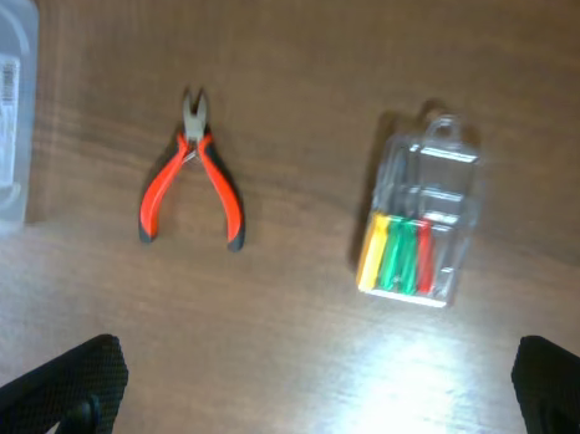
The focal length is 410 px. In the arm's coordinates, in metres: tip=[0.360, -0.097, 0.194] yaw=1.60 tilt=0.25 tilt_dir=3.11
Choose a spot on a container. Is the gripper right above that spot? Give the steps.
Container: at (425, 208)
Going straight down, the gripper lands at: (314, 207)
Gap right in the image ≈ 0.077 m
Gap up in the image ≈ 0.002 m
Image right, in the arm's axes = (cos(yaw), sin(yaw)) = (cos(1.60), sin(1.60)) = (-0.029, 1.000)
Image up, in the arm's axes = (-sin(yaw), cos(yaw)) = (-1.000, -0.029)
Move = gap right × image right + gap up × image up = 0.077 × (-0.029, 1.000) + 0.002 × (-1.000, -0.029) = (-0.004, 0.077) m
Target = tip + move = (0.360, -0.097) + (-0.004, 0.077) = (0.356, -0.020) m
Distance to move = √((-0.004)² + 0.077²) = 0.077 m
Lined up (within 0.02 m)? 0.077 ≥ 0.02, so no
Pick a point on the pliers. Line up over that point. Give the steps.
Pliers: at (194, 139)
Going straight down, the gripper lands at: (314, 207)
Gap right in the image ≈ -0.083 m
Gap up in the image ≈ 0.048 m
Image right, in the arm's axes = (cos(yaw), sin(yaw)) = (cos(1.60), sin(1.60)) = (-0.029, 1.000)
Image up, in the arm's axes = (-sin(yaw), cos(yaw)) = (-1.000, -0.029)
Move = gap right × image right + gap up × image up = -0.083 × (-0.029, 1.000) + 0.048 × (-1.000, -0.029) = (-0.046, -0.084) m
Target = tip + move = (0.360, -0.097) + (-0.046, -0.084) = (0.314, -0.181) m
Distance to move = √((-0.046)² + (-0.084)²) = 0.096 m
Lined up before moving (within 0.02 m)? 0.096 ≥ 0.02, so no
